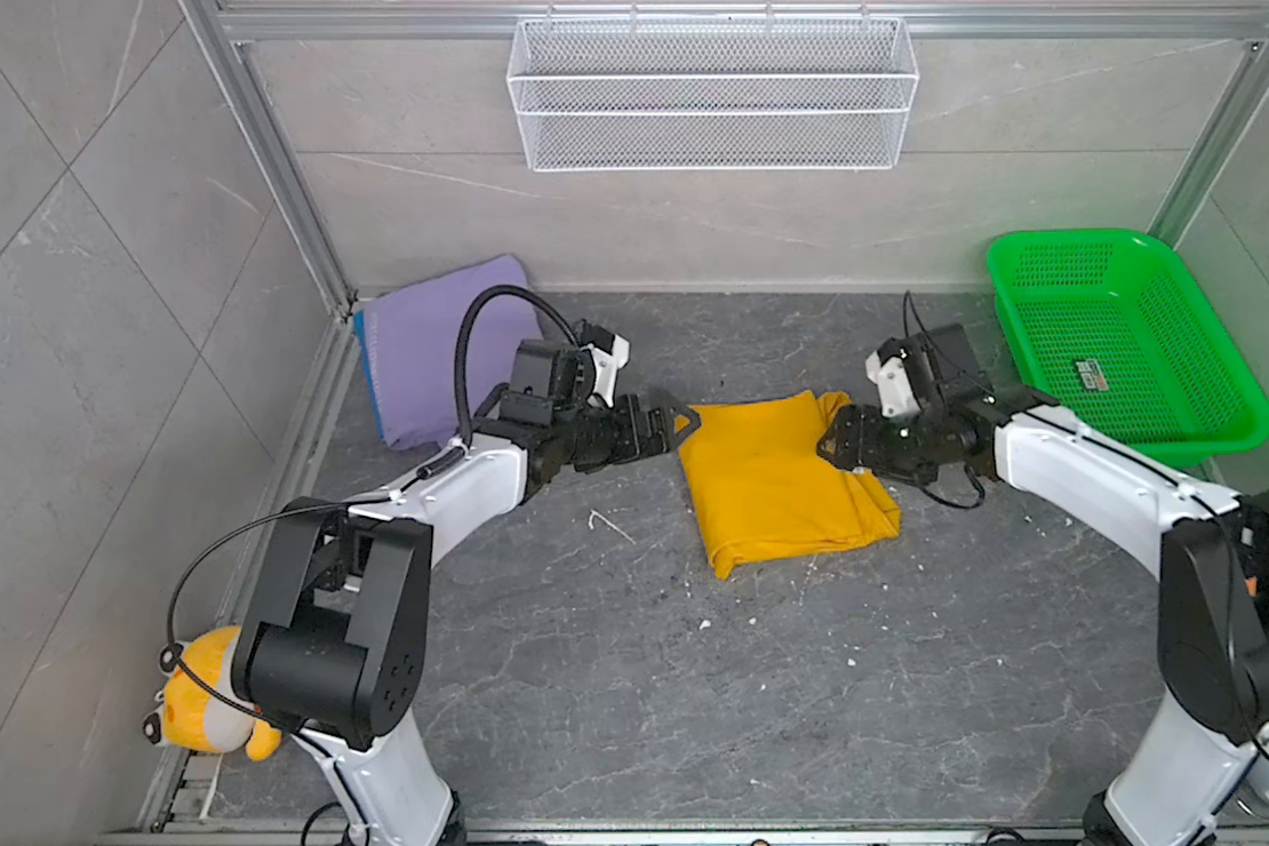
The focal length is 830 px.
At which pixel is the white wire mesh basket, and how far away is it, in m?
(579, 103), 0.900 m
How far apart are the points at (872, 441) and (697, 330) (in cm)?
41.2
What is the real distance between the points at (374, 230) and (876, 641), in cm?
85.2
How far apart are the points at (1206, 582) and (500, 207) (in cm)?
94.0
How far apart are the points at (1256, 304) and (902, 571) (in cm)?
54.9
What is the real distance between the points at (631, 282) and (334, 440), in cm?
46.4
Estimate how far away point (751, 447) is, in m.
1.02
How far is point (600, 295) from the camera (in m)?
1.23
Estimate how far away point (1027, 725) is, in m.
0.85
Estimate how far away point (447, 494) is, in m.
0.58
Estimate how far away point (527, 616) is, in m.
0.92
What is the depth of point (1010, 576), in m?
0.95
